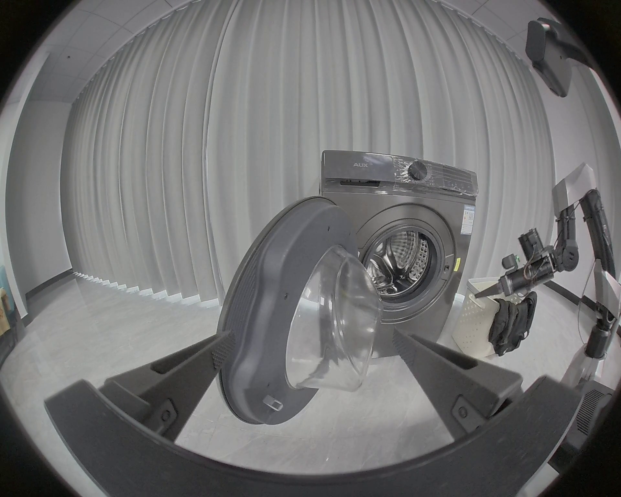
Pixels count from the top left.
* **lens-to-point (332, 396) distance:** 52.1 cm
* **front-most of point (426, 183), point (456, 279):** point (426, 183)
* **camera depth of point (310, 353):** 20.5 cm
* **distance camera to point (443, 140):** 76.0 cm
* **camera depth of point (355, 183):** 47.1 cm
